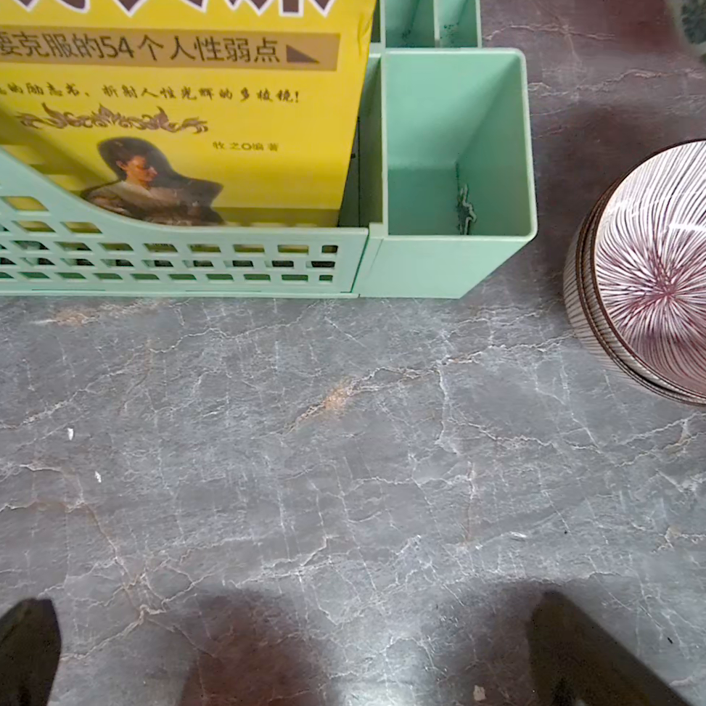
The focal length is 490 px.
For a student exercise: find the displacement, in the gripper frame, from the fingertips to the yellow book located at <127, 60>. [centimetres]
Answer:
5 left, 9 up and 9 forward
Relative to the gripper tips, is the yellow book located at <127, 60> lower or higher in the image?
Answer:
higher
